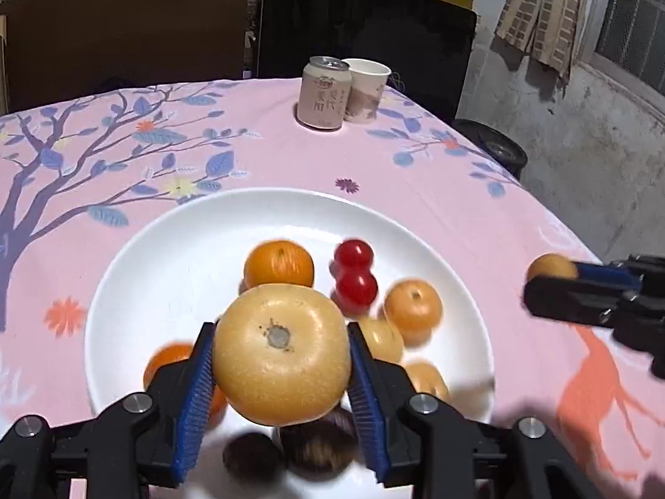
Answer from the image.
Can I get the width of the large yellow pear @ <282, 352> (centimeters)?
Maybe 3.9 cm.
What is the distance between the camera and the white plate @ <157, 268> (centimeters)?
Looks like 24.9 cm.
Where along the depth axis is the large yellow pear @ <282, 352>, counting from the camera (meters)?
It's 0.094 m away.
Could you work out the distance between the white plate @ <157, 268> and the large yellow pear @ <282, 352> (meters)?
Estimated: 0.177 m.
